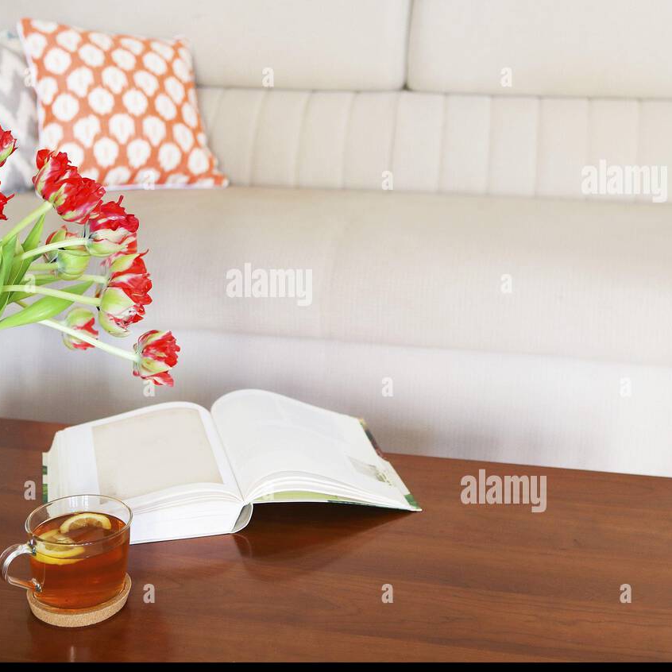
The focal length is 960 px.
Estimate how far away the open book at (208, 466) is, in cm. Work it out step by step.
Edge pixels: (44, 492), (379, 451)
Real size ≈ 32.2 cm
Apparent size = √((379 - 44)² + (492 - 451)²) = 337 px
Depth = focal length · real size / apparent size = 960 · 32.2 / 337 = 91.7 cm
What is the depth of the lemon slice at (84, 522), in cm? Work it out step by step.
Edge pixels: (60, 526), (111, 522)
Real size ≈ 4.0 cm
Apparent size = √((111 - 60)² + (526 - 522)²) = 51 px
Depth = focal length · real size / apparent size = 960 · 4.0 / 51 = 75.3 cm
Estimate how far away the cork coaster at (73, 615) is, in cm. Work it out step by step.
Edge pixels: (28, 605), (131, 589)
Real size ≈ 7.6 cm
Apparent size = √((131 - 28)² + (605 - 589)²) = 104 px
Depth = focal length · real size / apparent size = 960 · 7.6 / 104 = 70.2 cm
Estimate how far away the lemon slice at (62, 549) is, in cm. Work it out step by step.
Edge pixels: (33, 548), (83, 548)
Real size ≈ 3.6 cm
Apparent size = 83 - 33 = 50 px
Depth = focal length · real size / apparent size = 960 · 3.6 / 50 = 69.1 cm
